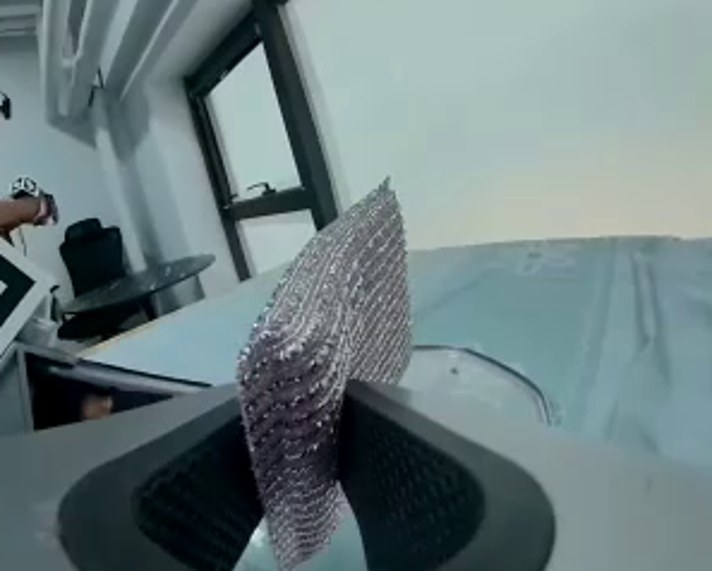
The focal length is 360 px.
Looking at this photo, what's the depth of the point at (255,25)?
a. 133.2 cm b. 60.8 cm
a. 133.2 cm
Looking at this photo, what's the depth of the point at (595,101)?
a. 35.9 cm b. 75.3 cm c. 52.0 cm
b. 75.3 cm
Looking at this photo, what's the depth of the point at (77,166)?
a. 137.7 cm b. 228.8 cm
b. 228.8 cm
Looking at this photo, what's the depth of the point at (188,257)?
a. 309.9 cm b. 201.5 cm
b. 201.5 cm
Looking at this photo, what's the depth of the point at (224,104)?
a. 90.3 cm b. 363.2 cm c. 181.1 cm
c. 181.1 cm
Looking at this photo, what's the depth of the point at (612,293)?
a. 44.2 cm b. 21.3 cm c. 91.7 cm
a. 44.2 cm
